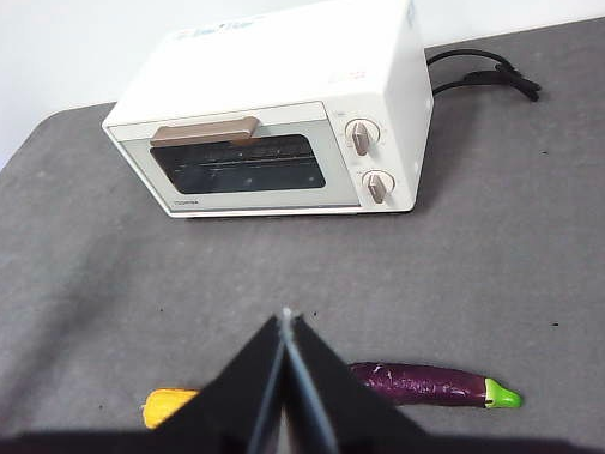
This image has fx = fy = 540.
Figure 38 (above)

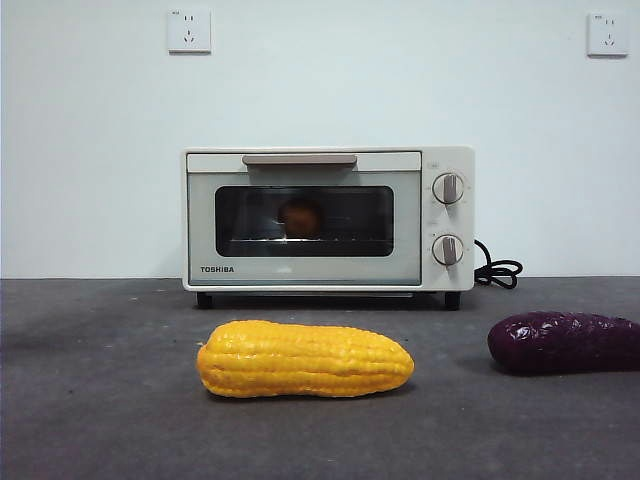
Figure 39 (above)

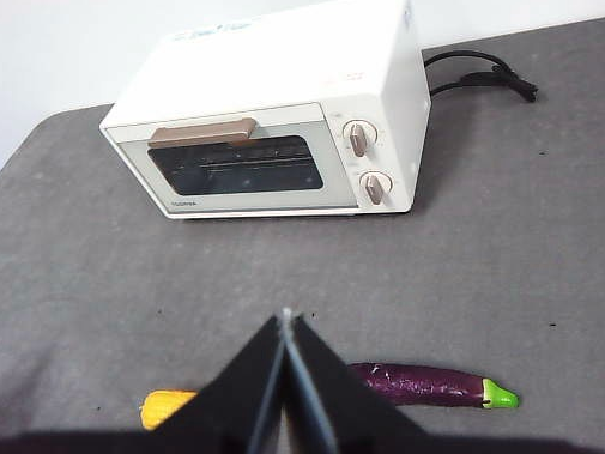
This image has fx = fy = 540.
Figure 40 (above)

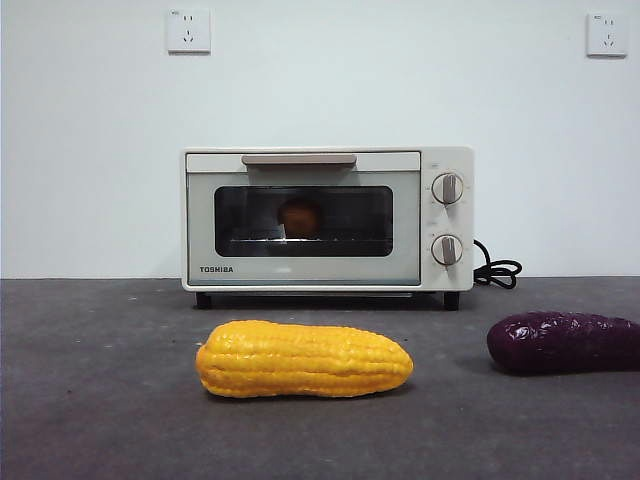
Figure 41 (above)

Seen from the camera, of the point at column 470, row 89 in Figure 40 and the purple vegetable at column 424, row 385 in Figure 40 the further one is the point at column 470, row 89 in Figure 40.
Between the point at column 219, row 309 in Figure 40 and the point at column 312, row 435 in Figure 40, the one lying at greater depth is the point at column 219, row 309 in Figure 40.
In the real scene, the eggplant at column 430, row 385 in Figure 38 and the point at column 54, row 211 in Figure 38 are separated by 71.0cm, point to point.
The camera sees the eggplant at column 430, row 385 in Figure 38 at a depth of 49.2cm.
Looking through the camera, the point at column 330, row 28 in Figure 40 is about 62.8cm away.
